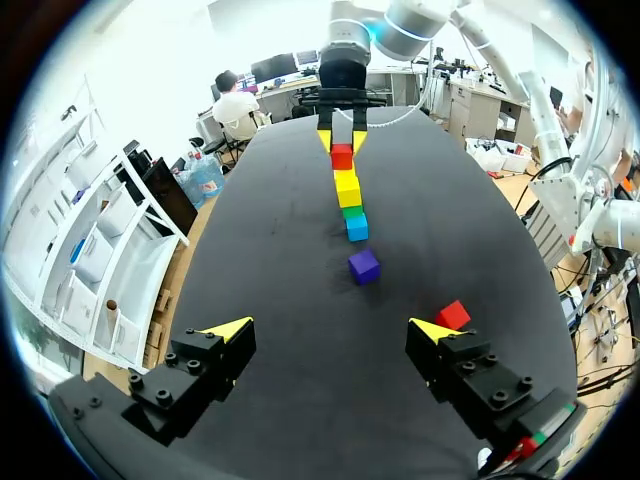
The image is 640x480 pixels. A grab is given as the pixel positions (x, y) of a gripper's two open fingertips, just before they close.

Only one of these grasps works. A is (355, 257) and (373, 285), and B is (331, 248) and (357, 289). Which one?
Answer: A

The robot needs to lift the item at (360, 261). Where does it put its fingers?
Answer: [[346, 279], [380, 261]]

